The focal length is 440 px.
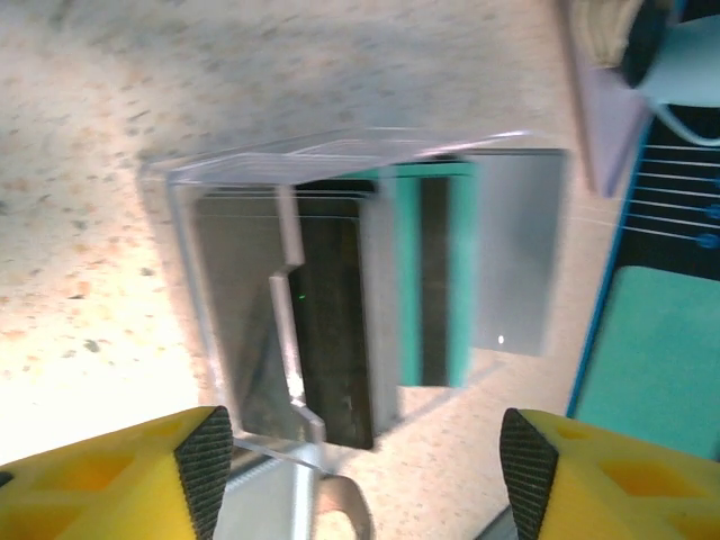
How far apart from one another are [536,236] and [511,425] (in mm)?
99

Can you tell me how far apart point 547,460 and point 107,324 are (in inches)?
4.85

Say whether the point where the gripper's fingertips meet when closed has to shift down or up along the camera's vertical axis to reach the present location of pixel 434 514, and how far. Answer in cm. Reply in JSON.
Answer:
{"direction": "down", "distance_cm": 16.2}

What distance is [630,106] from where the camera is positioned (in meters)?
0.45

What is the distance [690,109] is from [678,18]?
87mm

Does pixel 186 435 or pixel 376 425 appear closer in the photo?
pixel 186 435

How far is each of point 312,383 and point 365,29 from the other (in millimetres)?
139

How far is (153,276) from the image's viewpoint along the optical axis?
0.451 ft

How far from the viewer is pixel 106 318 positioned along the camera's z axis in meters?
0.13

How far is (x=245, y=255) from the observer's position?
132 millimetres

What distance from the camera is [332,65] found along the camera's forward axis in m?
0.17

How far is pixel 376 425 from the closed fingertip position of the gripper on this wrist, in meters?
0.06

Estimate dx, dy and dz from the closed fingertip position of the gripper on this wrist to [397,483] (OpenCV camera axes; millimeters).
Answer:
(24, 107, 196)

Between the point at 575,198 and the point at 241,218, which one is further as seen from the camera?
the point at 575,198

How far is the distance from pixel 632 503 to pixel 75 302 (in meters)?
0.14

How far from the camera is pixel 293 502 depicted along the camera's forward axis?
198 millimetres

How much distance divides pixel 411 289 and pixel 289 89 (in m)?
0.08

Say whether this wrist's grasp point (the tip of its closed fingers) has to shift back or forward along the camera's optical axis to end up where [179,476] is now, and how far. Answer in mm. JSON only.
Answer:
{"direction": "back", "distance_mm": 24}

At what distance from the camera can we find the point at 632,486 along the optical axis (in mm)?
70

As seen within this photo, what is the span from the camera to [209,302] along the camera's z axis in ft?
0.50

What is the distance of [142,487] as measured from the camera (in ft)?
0.20

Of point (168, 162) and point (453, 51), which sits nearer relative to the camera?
point (168, 162)

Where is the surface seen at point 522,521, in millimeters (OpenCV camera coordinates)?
(31, 47, 81)

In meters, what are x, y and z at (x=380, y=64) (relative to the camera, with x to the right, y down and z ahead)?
(0.009, -0.088, 0.187)

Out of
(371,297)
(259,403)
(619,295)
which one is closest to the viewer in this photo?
(371,297)

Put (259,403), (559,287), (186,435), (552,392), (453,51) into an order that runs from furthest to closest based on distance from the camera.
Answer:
(552,392)
(559,287)
(453,51)
(259,403)
(186,435)

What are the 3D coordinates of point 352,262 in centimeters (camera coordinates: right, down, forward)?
(-0.2, -0.2, 12.3)
